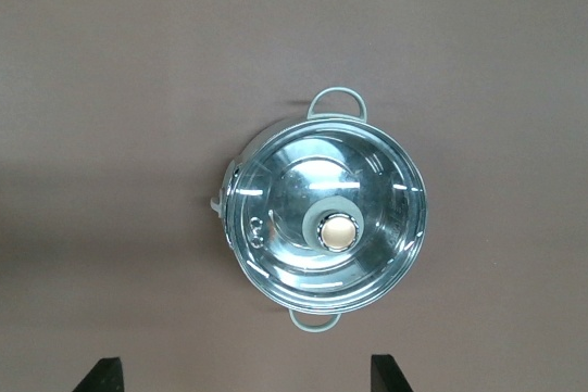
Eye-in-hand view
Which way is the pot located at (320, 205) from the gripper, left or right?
Right.
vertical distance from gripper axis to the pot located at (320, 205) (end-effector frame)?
Up by 0.029 meters.
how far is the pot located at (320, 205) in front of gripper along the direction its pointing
~0.310 meters.
